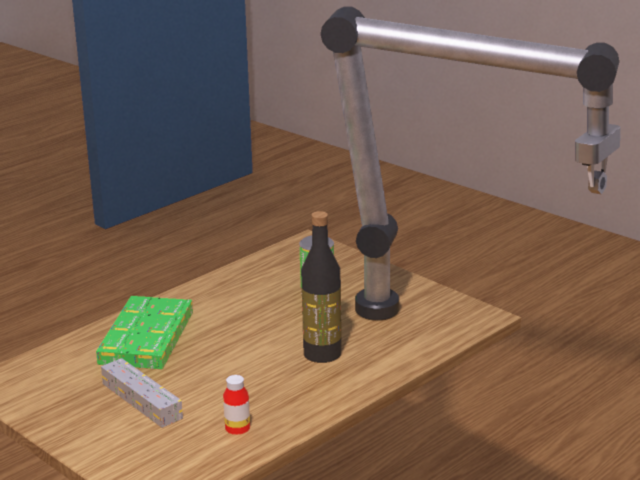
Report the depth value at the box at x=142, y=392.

2.41 m

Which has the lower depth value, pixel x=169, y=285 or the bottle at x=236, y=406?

The bottle at x=236, y=406

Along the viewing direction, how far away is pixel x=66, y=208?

5.26 m

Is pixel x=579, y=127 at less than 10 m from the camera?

Yes

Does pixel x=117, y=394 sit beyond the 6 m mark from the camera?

No

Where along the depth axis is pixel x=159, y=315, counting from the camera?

2.69 m

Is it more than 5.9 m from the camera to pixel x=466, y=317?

No

